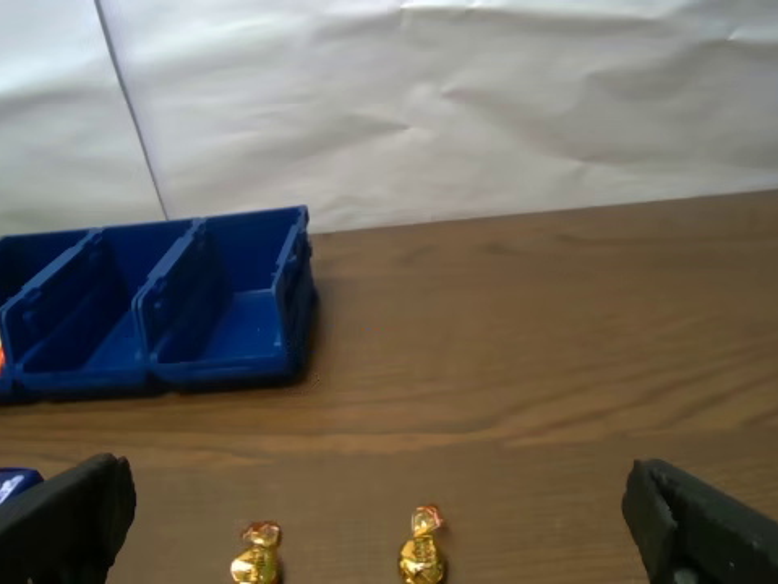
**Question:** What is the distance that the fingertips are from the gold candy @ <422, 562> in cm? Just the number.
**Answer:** 18.0

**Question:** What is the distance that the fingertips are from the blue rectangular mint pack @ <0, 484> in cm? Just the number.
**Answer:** 31.3

